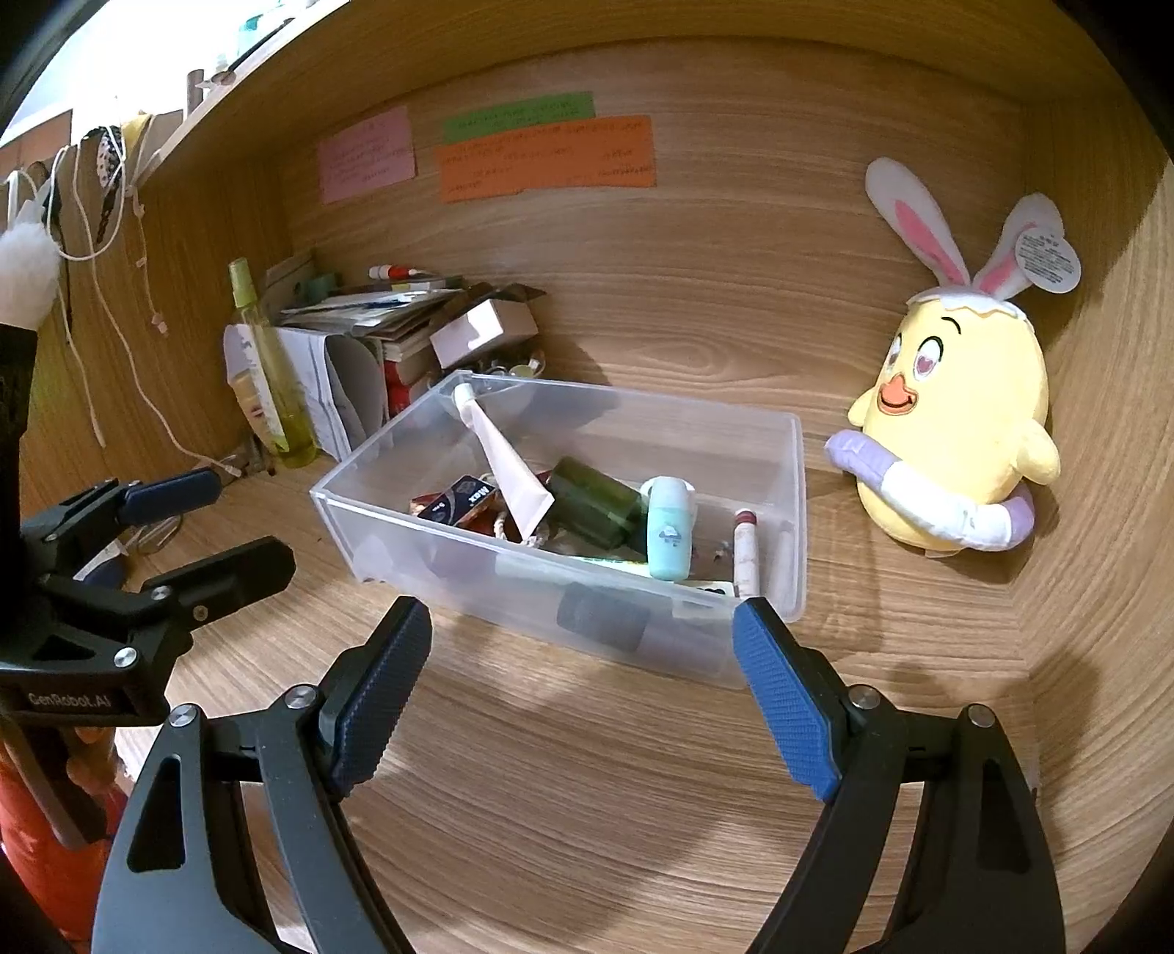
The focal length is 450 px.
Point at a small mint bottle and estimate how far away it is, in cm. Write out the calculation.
Pixel: (670, 529)
Edges: (647, 531), (693, 527)
Size in pixels = √((693 − 647)² + (531 − 527)²) = 46 px
True size ≈ 2.6 cm
Depth = focal length × true size ÷ size in pixels = 450 × 2.6 ÷ 46 = 25.4 cm
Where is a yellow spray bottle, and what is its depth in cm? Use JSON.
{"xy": [268, 390], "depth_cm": 34.9}
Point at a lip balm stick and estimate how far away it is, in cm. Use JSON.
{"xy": [745, 551], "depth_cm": 25.5}
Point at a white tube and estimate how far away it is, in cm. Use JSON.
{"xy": [507, 470], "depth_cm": 27.4}
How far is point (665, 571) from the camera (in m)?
0.23
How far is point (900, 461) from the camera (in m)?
0.21
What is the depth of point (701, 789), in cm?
16.4
